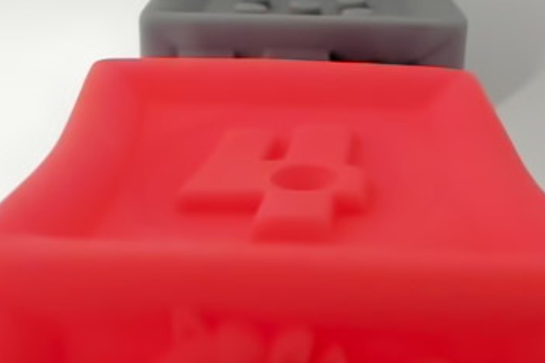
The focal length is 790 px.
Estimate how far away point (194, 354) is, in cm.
7.2
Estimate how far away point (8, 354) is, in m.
0.07
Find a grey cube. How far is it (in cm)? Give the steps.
Location: (216, 8)
Opposite edges: (148, 5), (464, 17)
Size in pixels = √((464 − 148)² + (17 − 5)²) = 316 px
Actual size ≈ 5.4 cm
Distance = focal length × actual size / size in pixels = 790 × 5.4 / 316 = 13.5 cm
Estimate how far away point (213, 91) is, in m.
0.11
